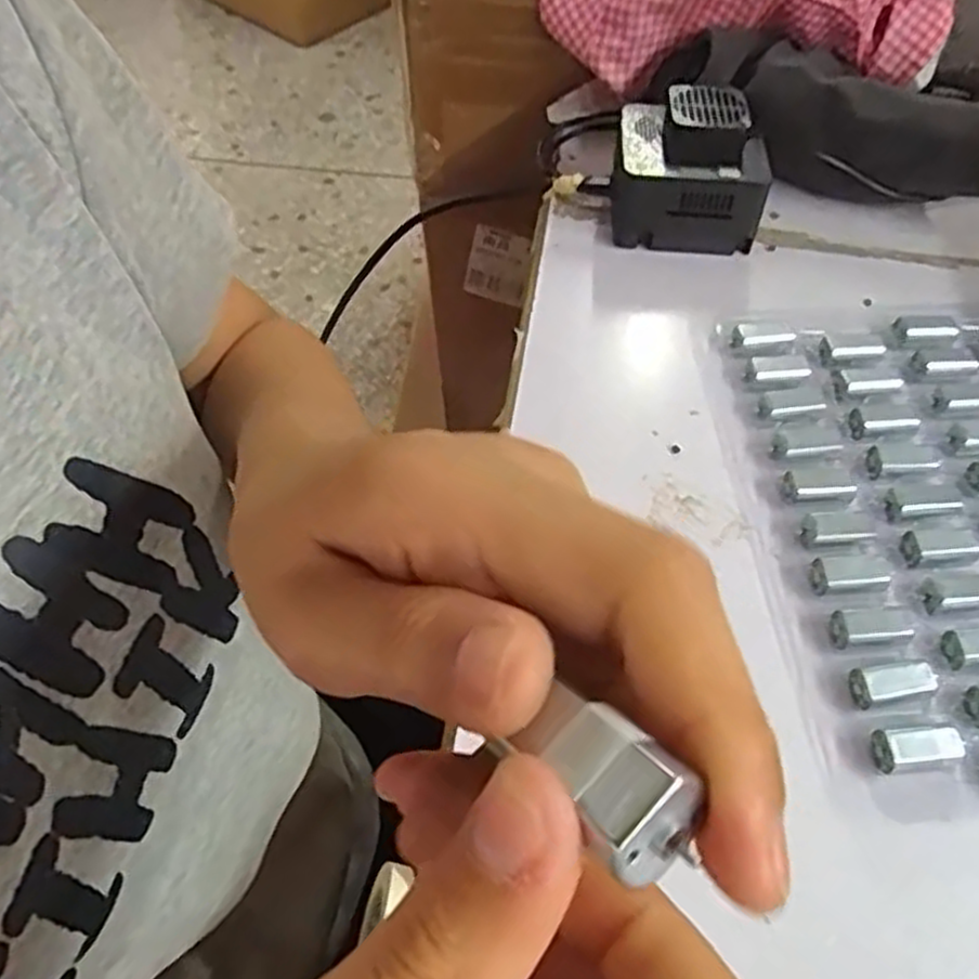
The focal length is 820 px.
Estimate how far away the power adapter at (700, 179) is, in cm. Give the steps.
Edge pixels: (697, 83), (697, 254)
Real size: about 9.4 cm
Size in the image = 254 - 83 = 171 px
Depth = focal length * real size / size in the image = 820 * 9.4 / 171 = 45.1 cm
